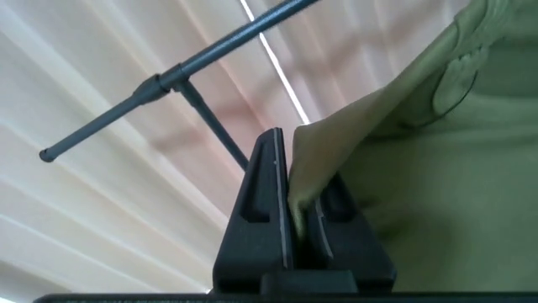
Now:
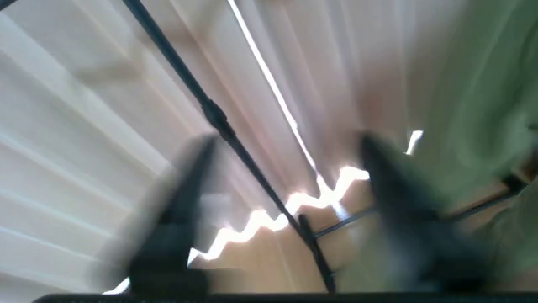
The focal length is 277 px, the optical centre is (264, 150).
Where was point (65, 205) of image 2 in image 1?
[133, 244]
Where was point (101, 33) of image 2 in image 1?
[176, 110]
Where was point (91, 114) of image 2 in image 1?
[161, 172]
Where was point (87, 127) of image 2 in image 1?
[157, 182]
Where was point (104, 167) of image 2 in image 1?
[167, 214]
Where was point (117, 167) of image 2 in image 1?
[178, 215]
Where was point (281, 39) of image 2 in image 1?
[332, 111]
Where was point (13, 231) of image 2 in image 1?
[91, 263]
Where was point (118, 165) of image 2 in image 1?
[179, 213]
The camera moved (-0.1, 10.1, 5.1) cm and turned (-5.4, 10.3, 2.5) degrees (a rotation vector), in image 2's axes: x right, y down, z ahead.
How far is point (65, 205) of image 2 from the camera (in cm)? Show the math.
In image 1: (133, 244)
Lens distortion: small
Without the rotation = (133, 244) rotated by (5.4, -10.3, -2.5) degrees = (75, 231)
Shift in y = 231 - 205 = 26 px
Pixels from centre = 231 - 150 = 81 px
Depth = (focal length * move down - pixels from centre * move ahead) / shift = (277 * 10.1 - 81 * 5.1) / 26 = (2797.7 - 413.1) / 26 = 2384.6 / 26 = 91.7 cm
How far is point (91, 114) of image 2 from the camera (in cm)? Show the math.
In image 1: (161, 172)
Lens distortion: small
Without the rotation = (161, 172) rotated by (5.4, -10.3, -2.5) degrees = (101, 153)
Shift in y = 153 - 114 = 39 px
Pixels from centre = 153 - 150 = 3 px
Depth = (focal length * move down - pixels from centre * move ahead) / shift = (277 * 10.1 - 3 * 5.1) / 39 = (2797.7 - 15.3) / 39 = 2782.4 / 39 = 71.3 cm
